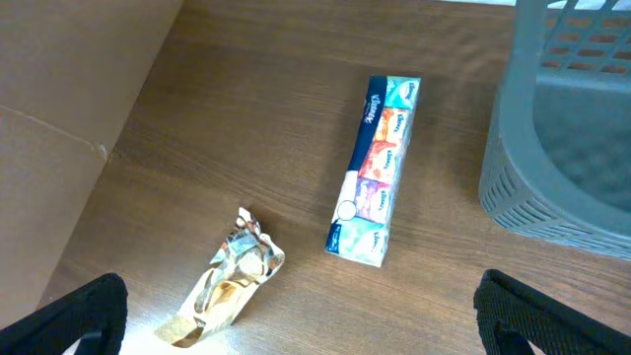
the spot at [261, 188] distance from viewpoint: 52.7 centimetres
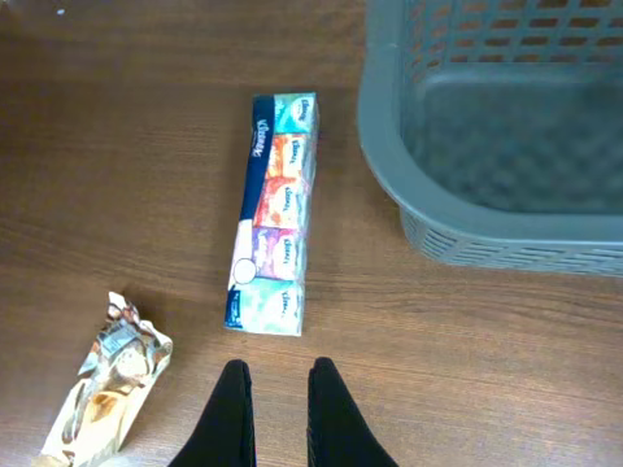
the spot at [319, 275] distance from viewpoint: 48.1 centimetres
